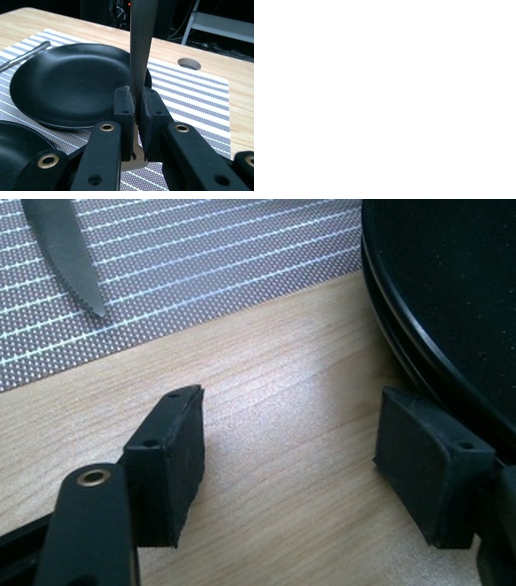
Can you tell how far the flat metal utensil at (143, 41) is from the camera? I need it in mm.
74 millimeters

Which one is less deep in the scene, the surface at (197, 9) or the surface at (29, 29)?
the surface at (29, 29)

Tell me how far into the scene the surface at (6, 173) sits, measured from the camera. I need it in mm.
158 millimeters

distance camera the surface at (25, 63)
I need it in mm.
276 millimeters

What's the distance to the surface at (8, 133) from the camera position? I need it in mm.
176 millimeters

